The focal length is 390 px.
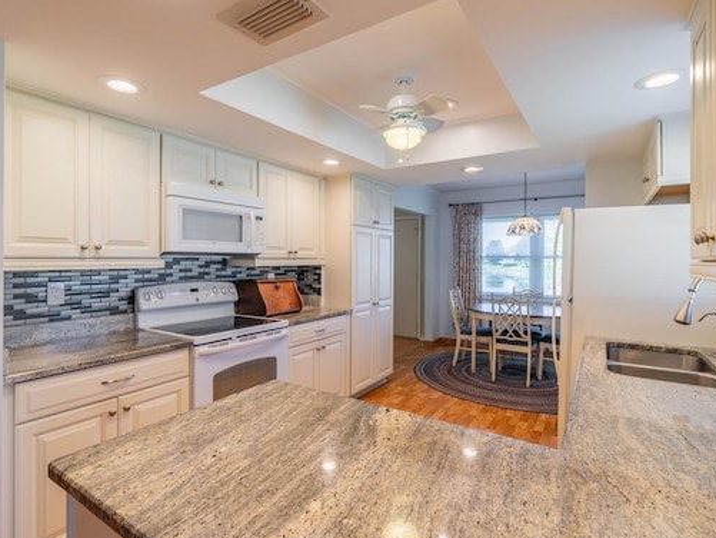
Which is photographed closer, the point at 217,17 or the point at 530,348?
the point at 217,17

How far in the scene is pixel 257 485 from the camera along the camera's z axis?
0.80m

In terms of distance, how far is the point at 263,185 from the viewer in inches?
118

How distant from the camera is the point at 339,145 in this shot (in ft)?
9.24

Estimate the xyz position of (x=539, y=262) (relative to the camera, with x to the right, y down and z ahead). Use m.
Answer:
(2.63, -0.10, 5.58)

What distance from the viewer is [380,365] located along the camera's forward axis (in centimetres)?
395

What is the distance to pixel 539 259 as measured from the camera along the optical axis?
5573mm

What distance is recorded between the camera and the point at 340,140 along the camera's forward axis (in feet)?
9.28

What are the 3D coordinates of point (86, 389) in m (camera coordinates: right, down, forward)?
(-1.18, 0.52, 1.69)

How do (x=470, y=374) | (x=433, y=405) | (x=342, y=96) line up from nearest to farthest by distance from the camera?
1. (x=342, y=96)
2. (x=433, y=405)
3. (x=470, y=374)

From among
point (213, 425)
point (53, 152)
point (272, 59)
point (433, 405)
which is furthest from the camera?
point (433, 405)

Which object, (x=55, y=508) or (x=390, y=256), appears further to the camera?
(x=390, y=256)

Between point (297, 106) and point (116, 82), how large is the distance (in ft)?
3.43

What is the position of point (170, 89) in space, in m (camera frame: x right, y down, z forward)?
(-0.88, -0.85, 1.79)

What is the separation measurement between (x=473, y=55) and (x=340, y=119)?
42.7 inches

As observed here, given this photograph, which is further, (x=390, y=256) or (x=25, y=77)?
(x=390, y=256)

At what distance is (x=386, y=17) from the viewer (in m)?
1.28

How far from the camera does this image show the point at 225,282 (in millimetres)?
3013

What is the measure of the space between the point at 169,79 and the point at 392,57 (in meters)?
1.15

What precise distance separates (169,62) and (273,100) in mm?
792

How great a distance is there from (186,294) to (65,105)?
1283 mm

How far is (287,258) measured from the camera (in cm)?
324

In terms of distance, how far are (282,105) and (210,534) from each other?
2.23 metres
